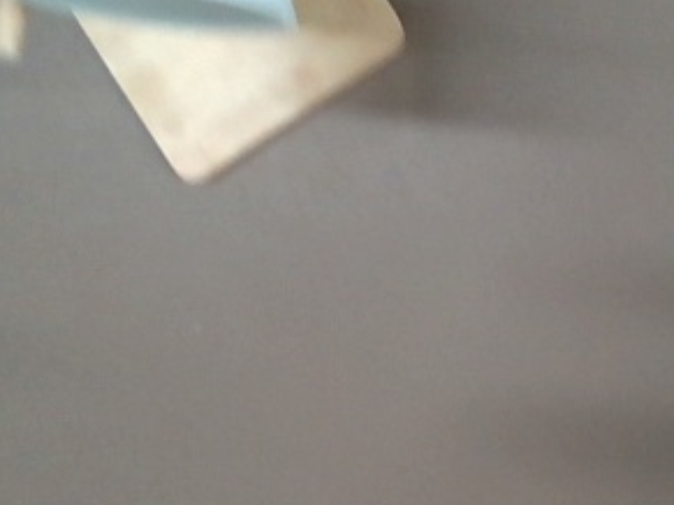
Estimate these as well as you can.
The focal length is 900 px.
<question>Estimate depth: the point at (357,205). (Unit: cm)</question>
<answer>roughly 54.9 cm</answer>
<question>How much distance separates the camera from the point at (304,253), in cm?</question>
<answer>roughly 55.8 cm</answer>
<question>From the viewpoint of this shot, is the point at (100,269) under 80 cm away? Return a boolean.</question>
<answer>true</answer>
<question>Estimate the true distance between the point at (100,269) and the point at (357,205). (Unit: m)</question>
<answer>roughly 0.168 m</answer>
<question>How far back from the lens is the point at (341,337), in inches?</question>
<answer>roughly 21.9 in</answer>
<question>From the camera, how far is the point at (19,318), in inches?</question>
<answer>roughly 23.5 in</answer>
